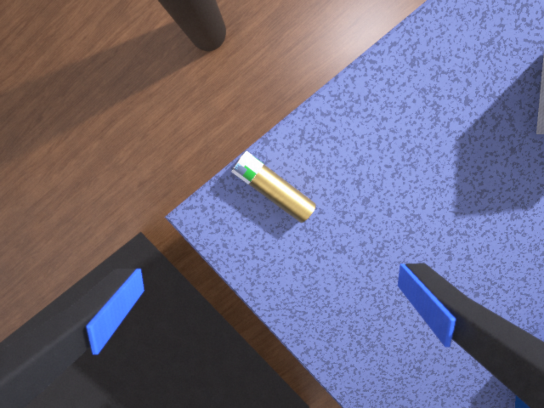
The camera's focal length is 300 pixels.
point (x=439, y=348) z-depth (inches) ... 8.1
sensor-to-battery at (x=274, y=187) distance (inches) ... 6.4
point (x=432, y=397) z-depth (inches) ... 8.4
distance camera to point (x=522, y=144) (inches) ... 6.8
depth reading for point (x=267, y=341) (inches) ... 36.0
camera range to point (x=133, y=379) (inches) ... 20.2
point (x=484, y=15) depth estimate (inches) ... 6.2
